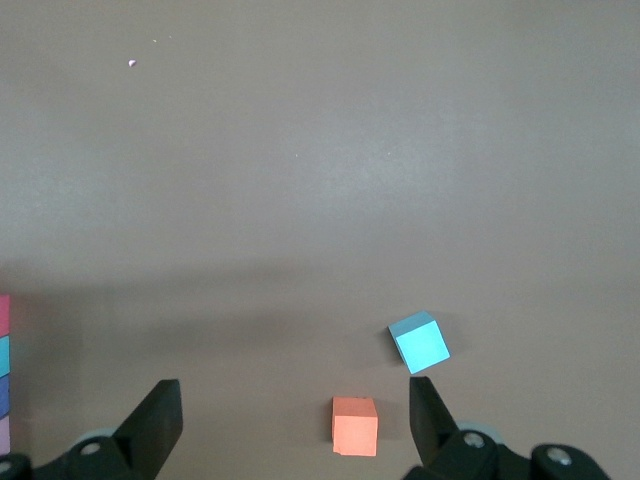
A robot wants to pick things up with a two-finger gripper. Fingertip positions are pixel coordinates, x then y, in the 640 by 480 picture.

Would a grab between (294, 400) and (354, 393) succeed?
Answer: No

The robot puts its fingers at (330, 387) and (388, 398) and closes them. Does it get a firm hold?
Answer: No

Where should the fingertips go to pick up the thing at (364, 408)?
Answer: [[326, 423], [379, 424]]

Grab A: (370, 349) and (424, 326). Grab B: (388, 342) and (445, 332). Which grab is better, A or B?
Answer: B

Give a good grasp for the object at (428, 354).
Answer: [[392, 351], [442, 329]]

